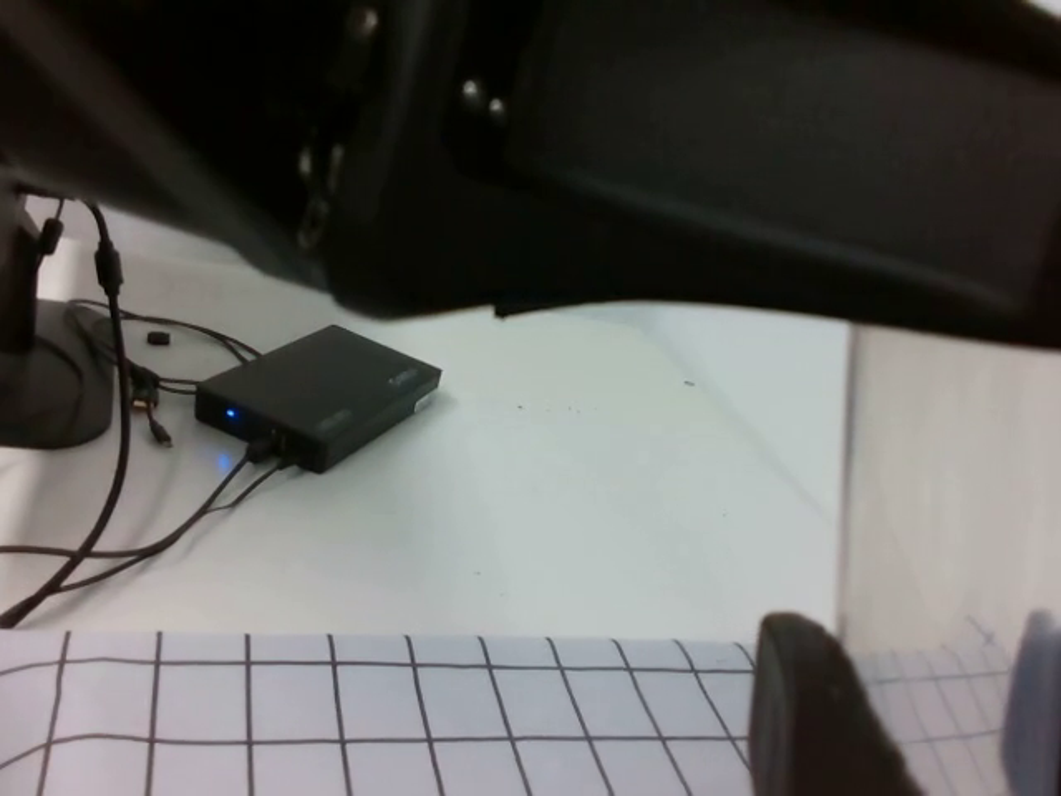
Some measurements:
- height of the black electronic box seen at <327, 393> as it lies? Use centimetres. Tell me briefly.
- I'd say 2.2 centimeters.
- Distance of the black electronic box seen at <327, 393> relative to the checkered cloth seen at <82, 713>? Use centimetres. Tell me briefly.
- The distance is about 28.5 centimeters.
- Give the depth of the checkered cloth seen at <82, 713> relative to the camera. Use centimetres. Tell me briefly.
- Close to 40.0 centimeters.
